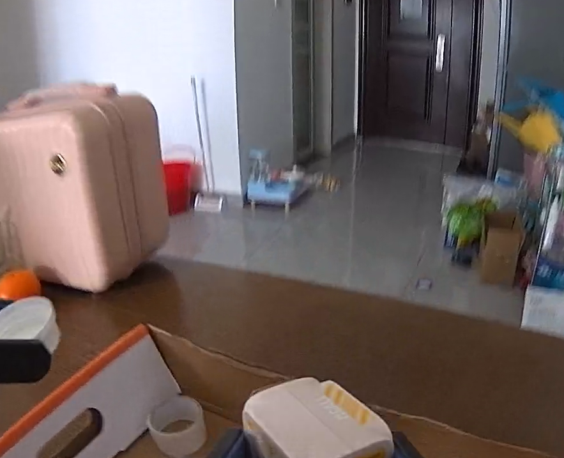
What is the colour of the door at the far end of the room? Dark brown
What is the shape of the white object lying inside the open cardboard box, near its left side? Ring-shaped
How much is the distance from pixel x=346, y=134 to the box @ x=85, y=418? 4.49 m.
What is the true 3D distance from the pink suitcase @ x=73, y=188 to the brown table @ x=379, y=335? 0.37 m.
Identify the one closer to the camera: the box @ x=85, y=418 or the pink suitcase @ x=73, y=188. The box.
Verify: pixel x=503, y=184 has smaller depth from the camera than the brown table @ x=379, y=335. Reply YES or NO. NO.
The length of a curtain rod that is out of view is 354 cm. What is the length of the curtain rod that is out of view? The length of the curtain rod is 354 cm.
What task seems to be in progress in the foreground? Handling items at an open box
